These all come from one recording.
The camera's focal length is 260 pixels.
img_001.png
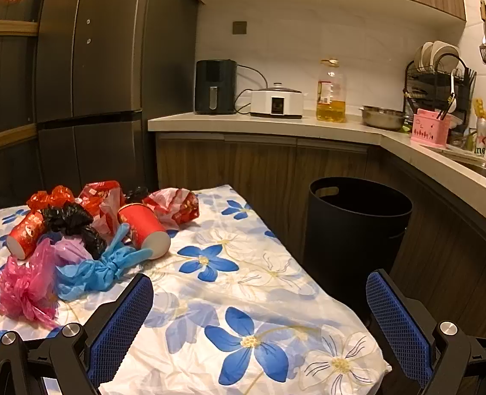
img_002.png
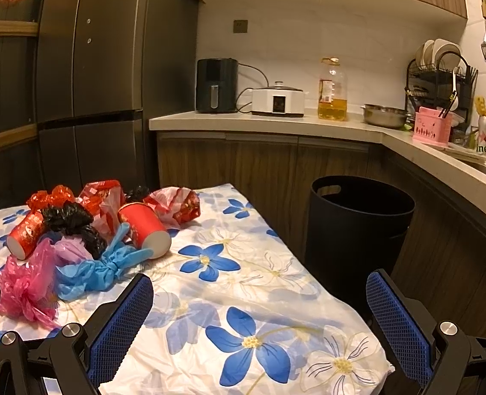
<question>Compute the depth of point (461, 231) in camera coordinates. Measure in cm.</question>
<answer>39.5 centimeters</answer>
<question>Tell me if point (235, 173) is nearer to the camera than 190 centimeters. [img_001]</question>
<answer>yes</answer>
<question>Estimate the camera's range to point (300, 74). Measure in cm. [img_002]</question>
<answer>137.6 centimeters</answer>
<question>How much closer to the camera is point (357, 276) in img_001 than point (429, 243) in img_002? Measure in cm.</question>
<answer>8.4 centimeters</answer>
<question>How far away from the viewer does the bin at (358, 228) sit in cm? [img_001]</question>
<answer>40.8 centimeters</answer>
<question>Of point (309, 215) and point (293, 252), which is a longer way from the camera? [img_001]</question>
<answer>point (293, 252)</answer>
